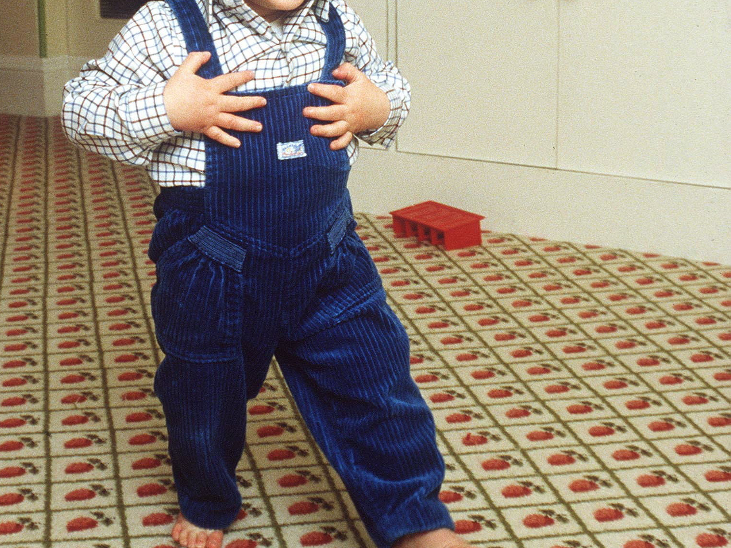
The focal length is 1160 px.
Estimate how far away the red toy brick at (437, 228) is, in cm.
236.7
